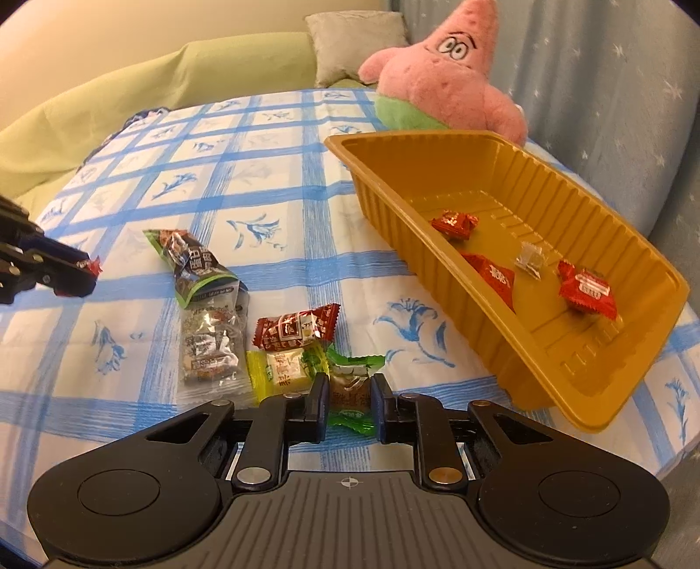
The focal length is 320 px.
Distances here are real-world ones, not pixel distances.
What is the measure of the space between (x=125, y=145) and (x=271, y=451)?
2.160 ft

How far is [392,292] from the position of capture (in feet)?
0.741

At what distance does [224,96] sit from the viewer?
1163 millimetres

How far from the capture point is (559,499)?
0.143 feet

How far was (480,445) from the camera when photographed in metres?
0.074

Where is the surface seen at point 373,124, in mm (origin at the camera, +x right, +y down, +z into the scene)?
(38, -286, 469)

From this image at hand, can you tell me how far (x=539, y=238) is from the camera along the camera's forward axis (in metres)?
0.283

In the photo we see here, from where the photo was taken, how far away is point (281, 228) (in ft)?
0.911

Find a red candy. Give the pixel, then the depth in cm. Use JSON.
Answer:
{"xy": [298, 331], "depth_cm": 18.8}

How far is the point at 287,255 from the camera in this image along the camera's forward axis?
0.254 m

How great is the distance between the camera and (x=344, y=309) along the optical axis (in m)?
0.217

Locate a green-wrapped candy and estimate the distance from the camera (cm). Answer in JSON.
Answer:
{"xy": [350, 392], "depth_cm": 13.5}

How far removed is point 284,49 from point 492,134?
1290 millimetres

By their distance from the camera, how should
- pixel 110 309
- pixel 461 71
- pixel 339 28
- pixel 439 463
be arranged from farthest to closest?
pixel 339 28
pixel 461 71
pixel 110 309
pixel 439 463

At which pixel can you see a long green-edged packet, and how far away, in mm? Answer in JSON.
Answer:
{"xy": [193, 263], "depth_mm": 213}

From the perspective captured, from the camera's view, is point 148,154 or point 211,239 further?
point 148,154

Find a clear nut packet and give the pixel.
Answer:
(210,346)

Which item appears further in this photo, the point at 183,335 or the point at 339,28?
the point at 339,28

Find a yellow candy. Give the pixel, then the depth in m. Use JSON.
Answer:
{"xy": [282, 372], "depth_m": 0.175}

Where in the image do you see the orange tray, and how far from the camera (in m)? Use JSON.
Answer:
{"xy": [490, 342], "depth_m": 0.165}

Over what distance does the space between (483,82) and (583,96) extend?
366mm

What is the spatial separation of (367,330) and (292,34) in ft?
5.055

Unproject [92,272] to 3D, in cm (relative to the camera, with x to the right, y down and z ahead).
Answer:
(-16.5, -2.0, 16.2)
